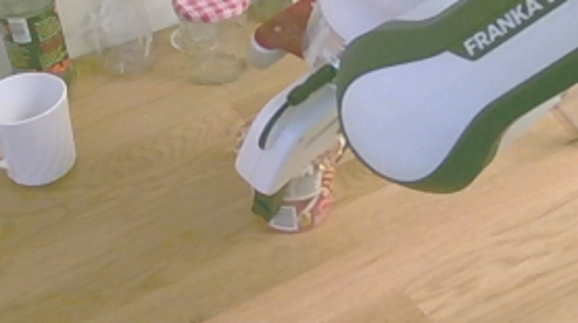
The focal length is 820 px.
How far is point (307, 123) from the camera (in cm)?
56.1
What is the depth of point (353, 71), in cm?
44.4
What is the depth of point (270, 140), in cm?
56.5
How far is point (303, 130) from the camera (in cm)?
56.0
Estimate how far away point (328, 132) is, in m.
0.62
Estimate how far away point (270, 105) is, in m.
0.56
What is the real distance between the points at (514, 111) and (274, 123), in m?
0.19
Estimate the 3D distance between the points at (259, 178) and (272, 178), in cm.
1.1
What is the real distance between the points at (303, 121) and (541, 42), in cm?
21.9
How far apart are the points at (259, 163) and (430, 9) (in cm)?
18.5
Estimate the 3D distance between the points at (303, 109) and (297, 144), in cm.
2.5
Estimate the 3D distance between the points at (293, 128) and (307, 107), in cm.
2.0
